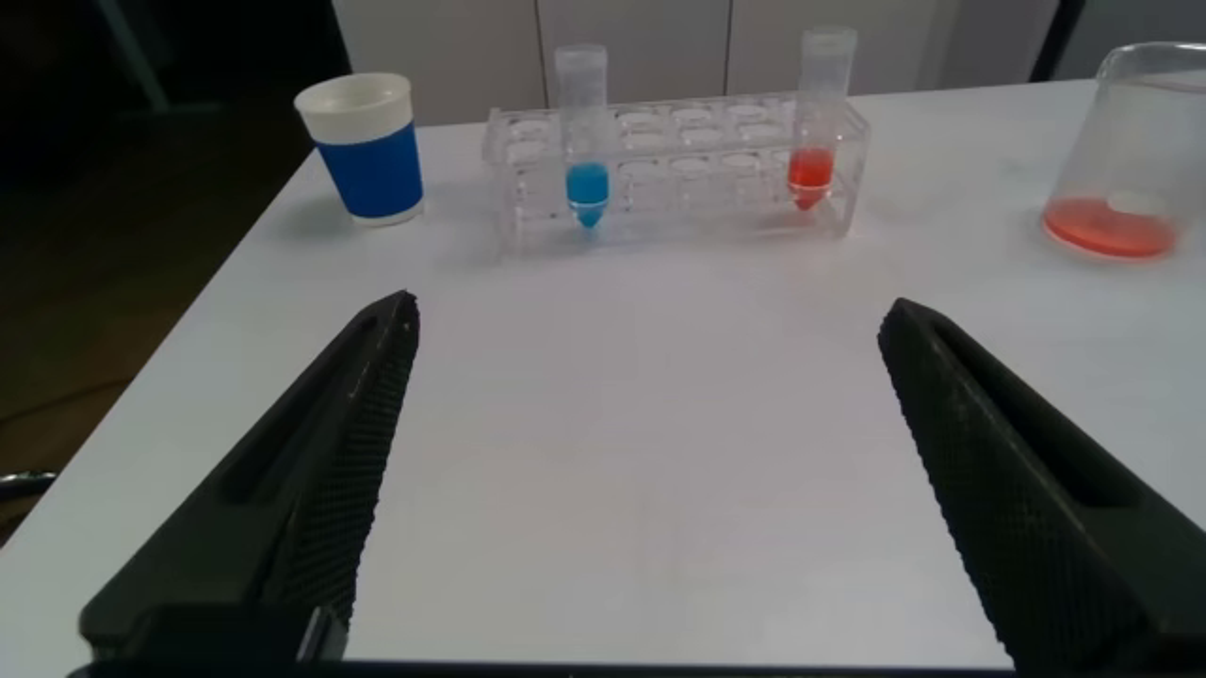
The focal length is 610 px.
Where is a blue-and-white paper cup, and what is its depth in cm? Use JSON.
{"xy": [358, 113], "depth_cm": 39.5}
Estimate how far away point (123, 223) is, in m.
2.202
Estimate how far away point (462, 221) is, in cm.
45.8
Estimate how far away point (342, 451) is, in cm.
8.4
